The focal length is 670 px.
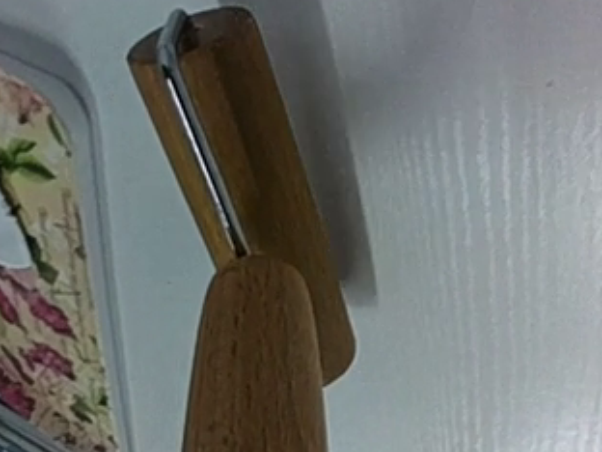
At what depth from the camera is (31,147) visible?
25.5 cm

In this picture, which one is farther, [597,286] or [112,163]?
[112,163]

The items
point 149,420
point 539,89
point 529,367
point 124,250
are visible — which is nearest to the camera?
point 539,89

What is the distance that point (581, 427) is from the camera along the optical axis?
0.184 meters

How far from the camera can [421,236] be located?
179 millimetres

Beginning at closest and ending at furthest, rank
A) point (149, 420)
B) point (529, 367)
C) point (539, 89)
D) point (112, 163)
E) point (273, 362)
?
point (273, 362), point (539, 89), point (529, 367), point (112, 163), point (149, 420)

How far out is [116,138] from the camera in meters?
0.225

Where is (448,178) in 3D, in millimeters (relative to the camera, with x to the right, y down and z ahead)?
(37, -12, 164)

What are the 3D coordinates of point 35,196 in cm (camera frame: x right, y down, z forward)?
(-11.5, -1.3, 27.4)

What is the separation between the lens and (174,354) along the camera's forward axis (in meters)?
0.287

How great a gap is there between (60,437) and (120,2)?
0.342m

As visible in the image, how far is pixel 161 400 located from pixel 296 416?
0.236m

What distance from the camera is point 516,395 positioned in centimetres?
19.2

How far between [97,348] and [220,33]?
23.2 cm

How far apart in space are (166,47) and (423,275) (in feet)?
0.322

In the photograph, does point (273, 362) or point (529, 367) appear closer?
point (273, 362)

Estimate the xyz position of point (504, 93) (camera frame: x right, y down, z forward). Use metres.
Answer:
(0.046, -0.029, 0.143)

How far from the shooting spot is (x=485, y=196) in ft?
0.528

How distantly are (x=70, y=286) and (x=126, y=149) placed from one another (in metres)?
0.106

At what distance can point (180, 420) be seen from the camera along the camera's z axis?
325 mm

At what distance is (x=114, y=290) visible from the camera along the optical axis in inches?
11.13

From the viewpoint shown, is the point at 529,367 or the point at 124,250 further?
the point at 124,250

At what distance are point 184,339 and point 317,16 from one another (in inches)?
6.41
